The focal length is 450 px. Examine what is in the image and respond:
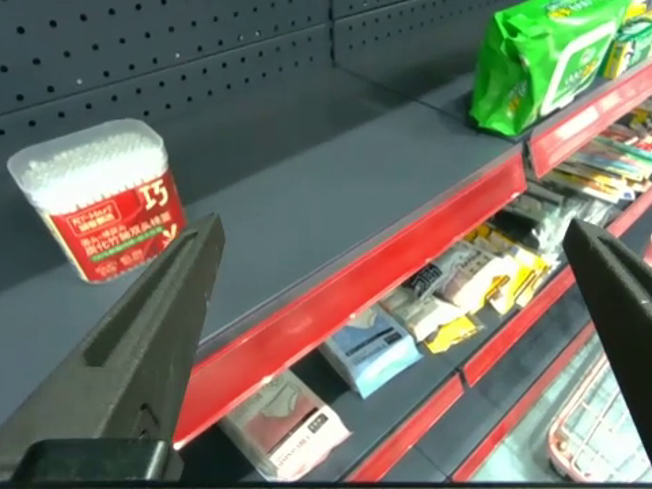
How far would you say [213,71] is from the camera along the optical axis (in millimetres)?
541

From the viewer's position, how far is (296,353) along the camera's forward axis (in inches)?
12.72

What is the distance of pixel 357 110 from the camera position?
52.0cm

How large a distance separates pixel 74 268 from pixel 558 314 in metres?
1.222

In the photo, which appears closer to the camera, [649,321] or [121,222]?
[649,321]

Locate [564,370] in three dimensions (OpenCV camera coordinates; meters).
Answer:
(0.666, 0.352, 1.188)

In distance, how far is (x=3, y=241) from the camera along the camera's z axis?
0.402 m

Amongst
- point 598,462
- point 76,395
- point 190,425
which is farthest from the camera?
point 598,462

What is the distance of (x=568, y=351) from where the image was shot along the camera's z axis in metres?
1.134

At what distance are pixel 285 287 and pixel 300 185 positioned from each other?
0.128 m

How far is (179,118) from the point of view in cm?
53.6

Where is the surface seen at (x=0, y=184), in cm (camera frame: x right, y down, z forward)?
(-31.5, -5.9, 45.9)

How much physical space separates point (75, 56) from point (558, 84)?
47.7cm

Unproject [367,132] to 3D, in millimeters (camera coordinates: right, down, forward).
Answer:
(45, -121, 480)

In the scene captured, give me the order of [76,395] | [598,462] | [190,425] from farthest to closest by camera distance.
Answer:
1. [598,462]
2. [190,425]
3. [76,395]

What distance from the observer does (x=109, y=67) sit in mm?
480

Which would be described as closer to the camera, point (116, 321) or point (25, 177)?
point (116, 321)

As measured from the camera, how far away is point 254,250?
0.348 meters

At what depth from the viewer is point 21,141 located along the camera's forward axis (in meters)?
0.464

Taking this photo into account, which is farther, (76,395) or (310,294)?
(310,294)

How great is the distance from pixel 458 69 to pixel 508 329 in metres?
0.460

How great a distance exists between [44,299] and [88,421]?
1.050ft

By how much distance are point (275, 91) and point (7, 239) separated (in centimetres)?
33.6
